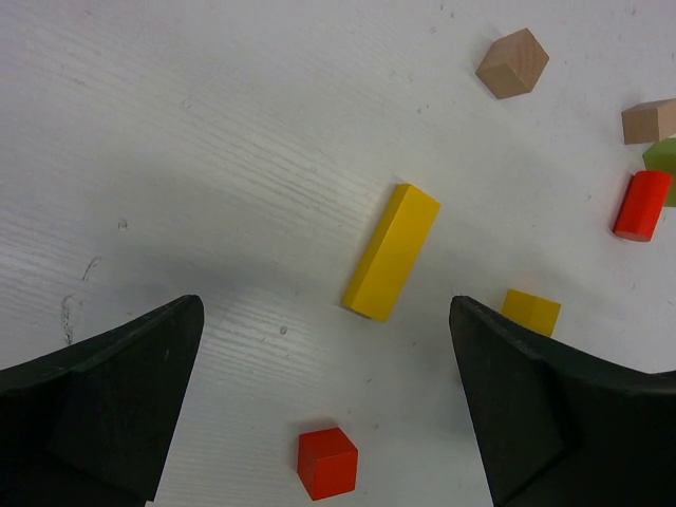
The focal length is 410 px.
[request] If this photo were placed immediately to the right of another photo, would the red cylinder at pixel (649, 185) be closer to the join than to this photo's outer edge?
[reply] no
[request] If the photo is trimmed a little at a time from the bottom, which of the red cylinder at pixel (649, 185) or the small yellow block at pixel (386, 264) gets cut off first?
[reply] the small yellow block
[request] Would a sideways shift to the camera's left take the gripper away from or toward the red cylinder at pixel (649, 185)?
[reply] away from
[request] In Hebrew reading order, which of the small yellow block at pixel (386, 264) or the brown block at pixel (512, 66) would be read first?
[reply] the brown block
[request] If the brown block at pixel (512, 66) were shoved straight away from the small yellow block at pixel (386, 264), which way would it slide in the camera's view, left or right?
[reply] right
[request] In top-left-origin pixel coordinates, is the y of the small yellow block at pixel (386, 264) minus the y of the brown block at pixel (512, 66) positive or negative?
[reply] positive
